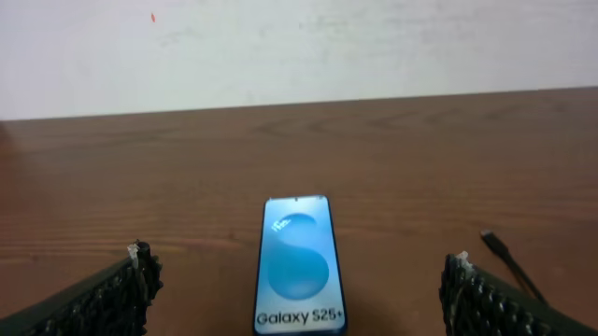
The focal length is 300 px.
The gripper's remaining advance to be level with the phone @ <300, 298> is 108mm.
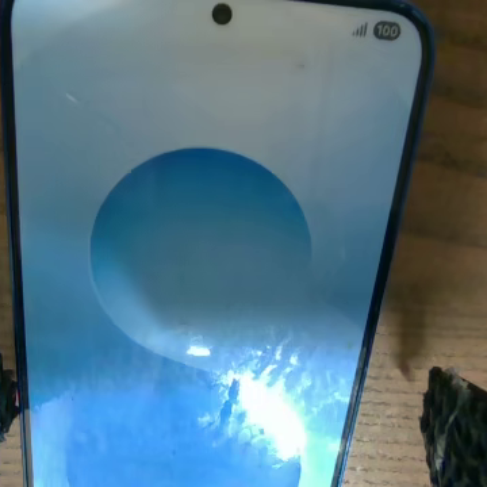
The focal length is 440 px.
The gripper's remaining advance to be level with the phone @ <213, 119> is 10mm.
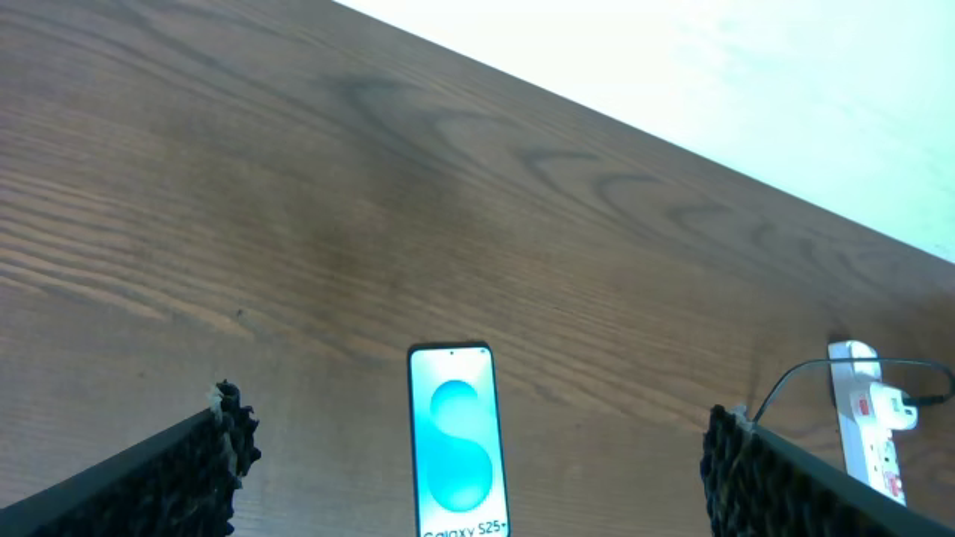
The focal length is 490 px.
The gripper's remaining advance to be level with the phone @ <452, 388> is 249mm.
